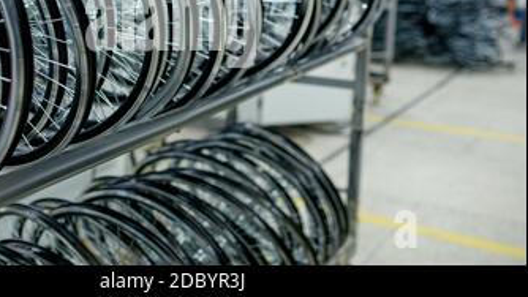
measured depth of the vertical metal post seen at 358,133 - 3.87 m
